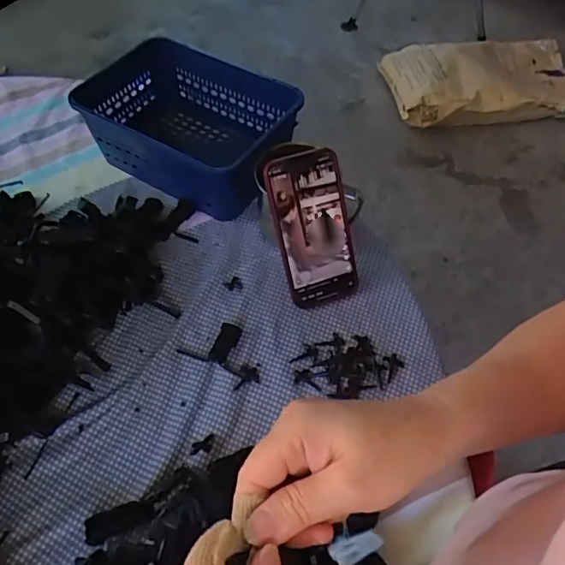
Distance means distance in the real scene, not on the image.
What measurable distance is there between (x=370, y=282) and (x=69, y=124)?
1.701 ft

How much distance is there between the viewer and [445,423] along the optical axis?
25.5cm

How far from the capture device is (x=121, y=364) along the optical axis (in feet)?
1.755

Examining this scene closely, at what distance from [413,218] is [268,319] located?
1.316 m

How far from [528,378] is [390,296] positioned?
0.968 ft

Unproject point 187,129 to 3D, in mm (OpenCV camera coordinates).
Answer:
(-137, -222, 753)

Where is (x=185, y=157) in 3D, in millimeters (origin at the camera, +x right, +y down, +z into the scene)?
(-107, -137, 570)

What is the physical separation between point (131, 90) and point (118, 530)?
1.848 feet

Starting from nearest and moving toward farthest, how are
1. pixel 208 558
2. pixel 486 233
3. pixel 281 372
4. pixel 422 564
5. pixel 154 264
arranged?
pixel 208 558, pixel 422 564, pixel 281 372, pixel 154 264, pixel 486 233

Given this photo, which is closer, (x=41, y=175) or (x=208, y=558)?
(x=208, y=558)

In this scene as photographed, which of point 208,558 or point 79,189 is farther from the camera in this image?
point 79,189

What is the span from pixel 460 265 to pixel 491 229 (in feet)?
0.588

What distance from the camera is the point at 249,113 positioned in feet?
2.344

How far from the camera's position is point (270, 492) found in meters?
0.248

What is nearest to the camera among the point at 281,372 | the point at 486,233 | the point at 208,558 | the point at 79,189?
the point at 208,558

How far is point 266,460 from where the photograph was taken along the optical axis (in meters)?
0.248

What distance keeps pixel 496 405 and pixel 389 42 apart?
2.509 m

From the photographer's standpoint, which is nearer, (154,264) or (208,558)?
(208,558)

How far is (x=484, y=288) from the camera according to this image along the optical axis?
1535 mm

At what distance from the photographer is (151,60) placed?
73.0 centimetres

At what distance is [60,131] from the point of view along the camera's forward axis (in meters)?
0.765

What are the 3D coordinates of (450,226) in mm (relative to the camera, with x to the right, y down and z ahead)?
(562, -187, 1735)

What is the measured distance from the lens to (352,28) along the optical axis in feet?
8.500
